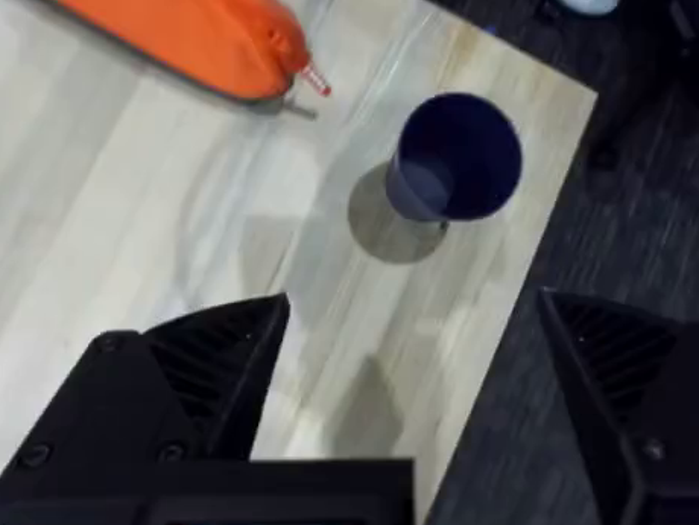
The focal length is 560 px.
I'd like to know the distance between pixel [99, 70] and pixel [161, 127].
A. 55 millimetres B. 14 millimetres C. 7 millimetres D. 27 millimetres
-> A.
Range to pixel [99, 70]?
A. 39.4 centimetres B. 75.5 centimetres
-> A.
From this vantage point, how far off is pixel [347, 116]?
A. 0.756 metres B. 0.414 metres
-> B.
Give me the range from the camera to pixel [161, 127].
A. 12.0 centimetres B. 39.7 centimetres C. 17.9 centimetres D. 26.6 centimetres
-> B.
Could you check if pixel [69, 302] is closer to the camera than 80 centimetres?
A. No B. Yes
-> B.
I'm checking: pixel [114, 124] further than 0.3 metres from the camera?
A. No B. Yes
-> B.
